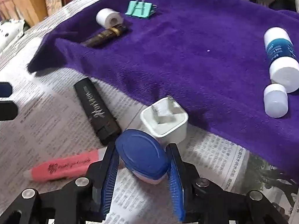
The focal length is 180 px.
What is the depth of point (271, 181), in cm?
10.2
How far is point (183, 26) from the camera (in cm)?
23.0
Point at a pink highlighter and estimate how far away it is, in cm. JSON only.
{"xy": [64, 165], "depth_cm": 12.4}
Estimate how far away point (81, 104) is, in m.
0.175
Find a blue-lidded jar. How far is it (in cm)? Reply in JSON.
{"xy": [141, 156], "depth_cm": 9.9}
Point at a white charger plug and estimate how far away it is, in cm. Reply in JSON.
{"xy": [164, 121], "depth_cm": 12.0}
